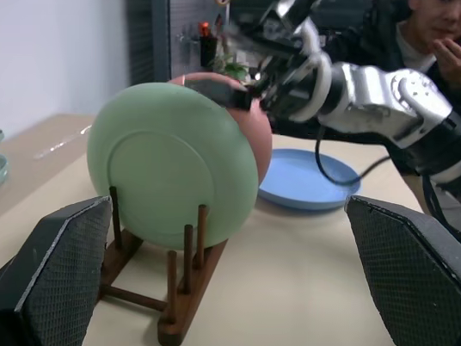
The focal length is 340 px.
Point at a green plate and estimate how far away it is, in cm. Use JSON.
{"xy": [174, 152], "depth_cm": 30.6}
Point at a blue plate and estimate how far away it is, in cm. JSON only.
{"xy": [290, 163], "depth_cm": 62.0}
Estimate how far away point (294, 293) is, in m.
0.347
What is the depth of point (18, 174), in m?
0.567
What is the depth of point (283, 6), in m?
0.278
